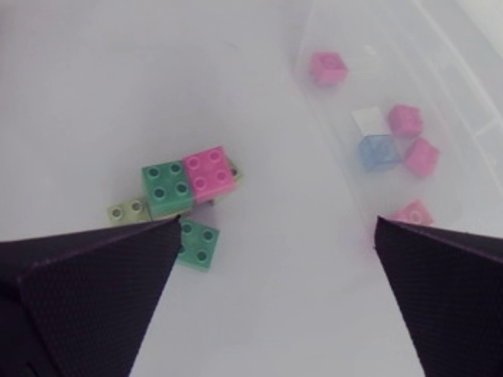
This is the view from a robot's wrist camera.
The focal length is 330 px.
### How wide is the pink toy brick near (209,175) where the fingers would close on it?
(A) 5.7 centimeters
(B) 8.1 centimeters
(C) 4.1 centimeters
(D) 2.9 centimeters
(D) 2.9 centimeters

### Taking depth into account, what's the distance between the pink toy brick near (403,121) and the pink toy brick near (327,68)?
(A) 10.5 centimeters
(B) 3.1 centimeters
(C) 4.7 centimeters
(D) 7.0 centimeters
(A) 10.5 centimeters

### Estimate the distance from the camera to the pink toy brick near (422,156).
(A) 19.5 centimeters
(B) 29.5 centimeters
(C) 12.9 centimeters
(A) 19.5 centimeters

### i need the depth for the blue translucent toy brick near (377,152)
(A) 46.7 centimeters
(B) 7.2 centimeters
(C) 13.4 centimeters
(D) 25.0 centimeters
(D) 25.0 centimeters

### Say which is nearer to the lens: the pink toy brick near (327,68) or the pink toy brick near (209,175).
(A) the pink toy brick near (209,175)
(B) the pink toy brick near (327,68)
(A) the pink toy brick near (209,175)

